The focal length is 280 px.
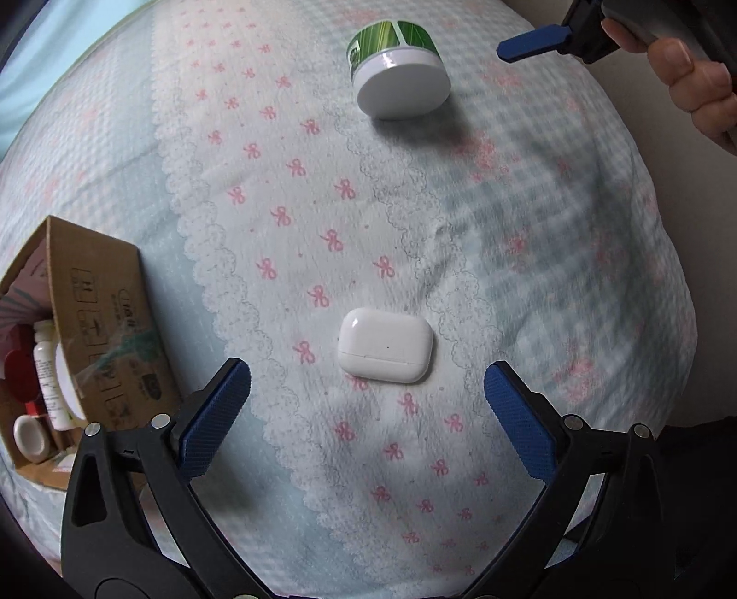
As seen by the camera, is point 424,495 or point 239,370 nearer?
point 239,370

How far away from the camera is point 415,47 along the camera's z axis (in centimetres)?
13.6

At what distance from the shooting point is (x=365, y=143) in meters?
0.195

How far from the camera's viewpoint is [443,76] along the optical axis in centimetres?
14.8

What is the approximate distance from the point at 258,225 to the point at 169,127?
14.7 cm

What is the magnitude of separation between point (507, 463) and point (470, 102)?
0.304 m

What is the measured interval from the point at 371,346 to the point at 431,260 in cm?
7.1

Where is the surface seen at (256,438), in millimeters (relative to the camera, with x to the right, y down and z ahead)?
(-81, 113, 171)

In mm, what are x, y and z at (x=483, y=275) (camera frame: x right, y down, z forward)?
(82, -4, 189)

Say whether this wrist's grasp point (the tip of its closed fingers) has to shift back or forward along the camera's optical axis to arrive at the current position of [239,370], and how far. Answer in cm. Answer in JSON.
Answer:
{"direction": "back", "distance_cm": 2.9}

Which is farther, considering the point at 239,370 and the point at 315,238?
the point at 315,238

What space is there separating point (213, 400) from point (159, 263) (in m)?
0.160

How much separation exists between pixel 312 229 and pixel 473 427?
18.2 centimetres

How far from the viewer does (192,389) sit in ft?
0.567

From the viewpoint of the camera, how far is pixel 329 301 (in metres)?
0.186

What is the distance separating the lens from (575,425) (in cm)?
6.1

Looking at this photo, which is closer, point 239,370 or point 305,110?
point 239,370

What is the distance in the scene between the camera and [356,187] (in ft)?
0.630

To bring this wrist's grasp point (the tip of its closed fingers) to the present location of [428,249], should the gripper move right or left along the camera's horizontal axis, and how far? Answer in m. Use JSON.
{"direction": "right", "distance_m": 0.042}

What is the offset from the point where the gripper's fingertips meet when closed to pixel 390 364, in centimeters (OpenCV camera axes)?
(1.4, 1.5, 3.8)

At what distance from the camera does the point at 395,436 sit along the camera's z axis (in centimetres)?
17.4

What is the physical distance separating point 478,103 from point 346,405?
266 mm

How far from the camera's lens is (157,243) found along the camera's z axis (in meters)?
0.180

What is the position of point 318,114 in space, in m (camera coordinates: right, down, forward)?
(-0.039, -0.133, 0.194)

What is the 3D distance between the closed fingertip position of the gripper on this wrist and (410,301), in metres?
0.068
